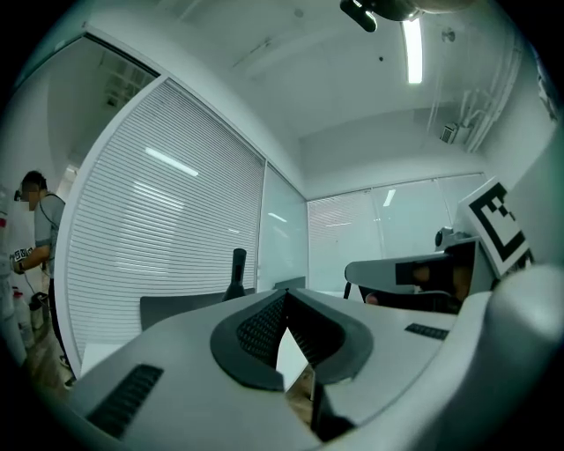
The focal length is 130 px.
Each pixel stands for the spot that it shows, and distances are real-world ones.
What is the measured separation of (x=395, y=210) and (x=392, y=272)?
85.14 inches

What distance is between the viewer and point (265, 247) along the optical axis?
4.053 feet

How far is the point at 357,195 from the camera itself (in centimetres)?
191.4

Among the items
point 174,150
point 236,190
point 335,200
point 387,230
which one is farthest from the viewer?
point 335,200

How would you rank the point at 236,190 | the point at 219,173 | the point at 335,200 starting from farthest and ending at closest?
the point at 335,200 → the point at 236,190 → the point at 219,173

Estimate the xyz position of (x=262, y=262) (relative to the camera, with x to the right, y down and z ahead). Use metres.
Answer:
(-0.186, 0.342, 1.161)

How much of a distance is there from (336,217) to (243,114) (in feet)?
6.129

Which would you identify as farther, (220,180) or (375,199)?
(375,199)

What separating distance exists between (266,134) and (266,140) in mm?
103

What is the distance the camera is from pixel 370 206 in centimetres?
178.9

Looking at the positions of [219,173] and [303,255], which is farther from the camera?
[303,255]

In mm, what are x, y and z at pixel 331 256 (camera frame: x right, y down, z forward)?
(738, 481, 1911)

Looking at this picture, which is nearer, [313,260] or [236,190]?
[236,190]

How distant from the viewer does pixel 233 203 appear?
3.238 feet

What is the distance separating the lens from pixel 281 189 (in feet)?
5.369

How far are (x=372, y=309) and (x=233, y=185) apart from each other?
111.0cm

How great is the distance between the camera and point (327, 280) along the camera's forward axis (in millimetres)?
1850

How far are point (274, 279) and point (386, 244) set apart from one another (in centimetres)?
159.1

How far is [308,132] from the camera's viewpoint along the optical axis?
2.271 m

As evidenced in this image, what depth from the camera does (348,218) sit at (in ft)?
6.295

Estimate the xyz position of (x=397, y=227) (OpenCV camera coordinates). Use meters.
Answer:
(1.620, 0.038, 1.550)

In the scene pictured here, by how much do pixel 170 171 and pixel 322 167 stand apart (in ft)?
7.250

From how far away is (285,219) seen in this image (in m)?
1.609
